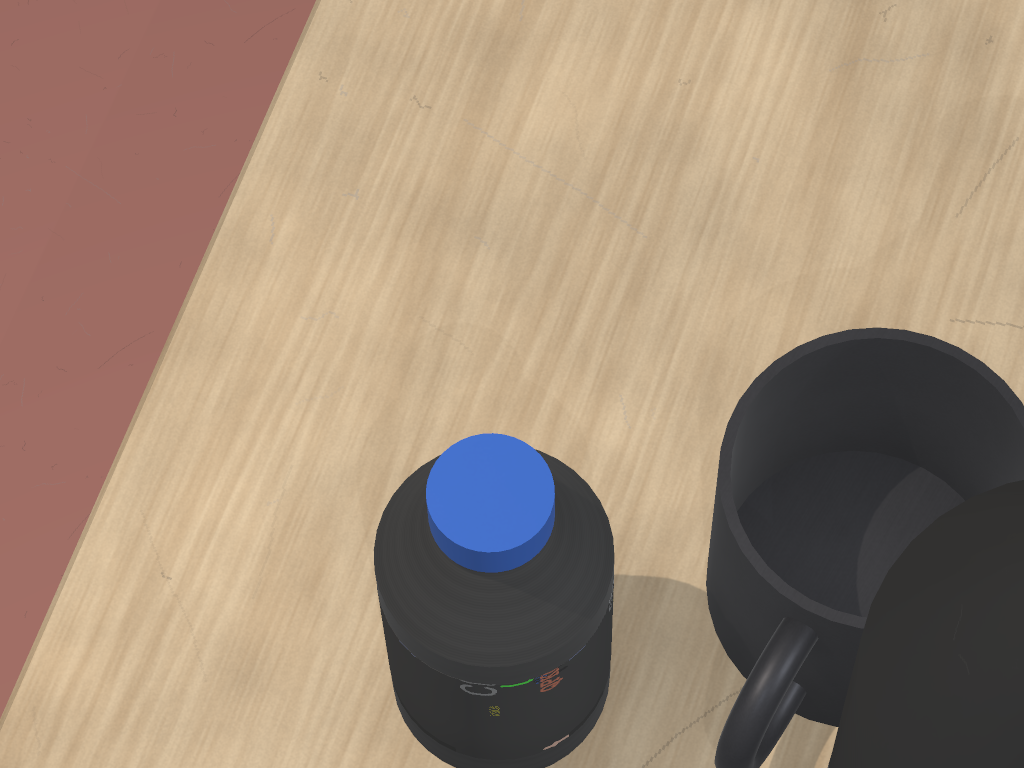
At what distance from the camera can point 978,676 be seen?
1.796ft

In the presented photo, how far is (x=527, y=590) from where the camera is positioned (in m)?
0.726

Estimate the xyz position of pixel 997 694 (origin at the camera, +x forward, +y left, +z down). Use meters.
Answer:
(0.544, -0.086, 0.055)

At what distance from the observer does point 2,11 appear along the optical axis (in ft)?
5.719

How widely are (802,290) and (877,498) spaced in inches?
2.69

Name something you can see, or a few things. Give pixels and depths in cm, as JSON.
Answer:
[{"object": "mug", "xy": [838, 508], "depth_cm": 84.2}]

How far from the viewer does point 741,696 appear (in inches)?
29.83

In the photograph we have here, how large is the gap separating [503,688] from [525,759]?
0.060 metres

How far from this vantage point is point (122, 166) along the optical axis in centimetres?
170.0

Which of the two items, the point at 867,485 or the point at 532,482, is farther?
the point at 867,485

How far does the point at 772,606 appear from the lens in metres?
0.767

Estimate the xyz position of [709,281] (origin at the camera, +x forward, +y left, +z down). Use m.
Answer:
(0.876, -0.056, -0.029)

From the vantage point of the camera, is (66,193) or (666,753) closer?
(666,753)

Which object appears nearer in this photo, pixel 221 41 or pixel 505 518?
pixel 505 518

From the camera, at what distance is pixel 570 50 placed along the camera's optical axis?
90.9 centimetres

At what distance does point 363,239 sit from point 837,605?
0.174 m

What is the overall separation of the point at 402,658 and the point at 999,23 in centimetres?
28.6

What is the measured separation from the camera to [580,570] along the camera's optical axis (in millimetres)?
735
